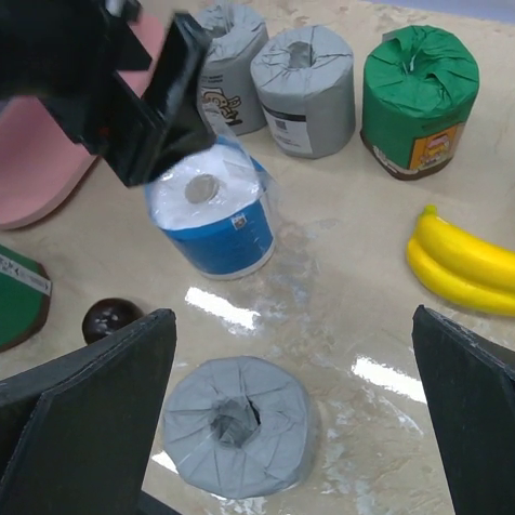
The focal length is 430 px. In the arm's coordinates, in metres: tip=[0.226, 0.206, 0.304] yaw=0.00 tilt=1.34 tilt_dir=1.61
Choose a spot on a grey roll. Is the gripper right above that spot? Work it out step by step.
Grey roll: at (236, 424)
Going straight down, the gripper lands at: (347, 419)
Error right in the picture ≈ -0.079 m
Error up in the picture ≈ -0.014 m
Picture right, in the arm's axes = (cos(yaw), sin(yaw)) = (cos(0.00), sin(0.00)) = (1.000, 0.000)
Picture up, in the arm's axes = (-sin(yaw), cos(yaw)) = (0.000, 1.000)
Move = error right × picture right + error up × picture up = -0.079 × (1.000, 0.000) + (-0.014) × (0.000, 1.000) = (-0.079, -0.014) m
New position = tip + move = (0.226, 0.206) + (-0.079, -0.014) = (0.147, 0.192) m
Distance to move = √((-0.079)² + (-0.014)²) = 0.080 m
Lined up (within 0.02 m)? 0.080 ≥ 0.02, so no
